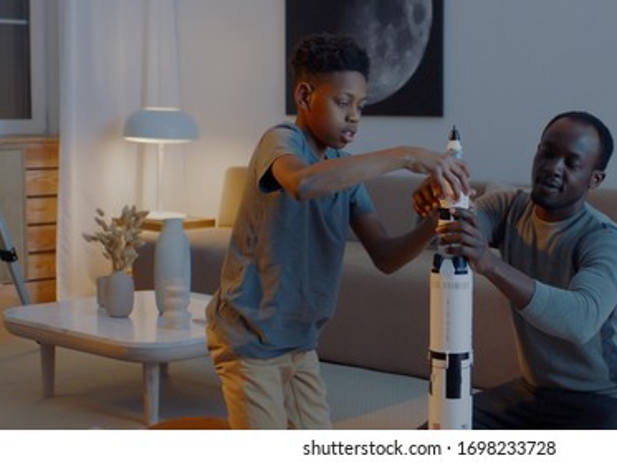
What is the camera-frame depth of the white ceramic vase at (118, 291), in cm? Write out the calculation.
Edges: (116, 271), (116, 318)
Real size across the view ≈ 15.1 cm
Size in pixels = 318 − 271 = 47 px
Focal length ≈ 1200 px
Distance = focal length × real size / size in pixels = 1200 × 15.1 / 47 = 385.5 cm
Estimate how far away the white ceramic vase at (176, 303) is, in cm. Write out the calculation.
Edges: (173, 278), (176, 330)
Real size across the view ≈ 16.0 cm
Size in pixels = √((176 − 173)² + (330 − 278)²) = 52 px
Distance = focal length × real size / size in pixels = 1200 × 16.0 / 52 = 369.2 cm
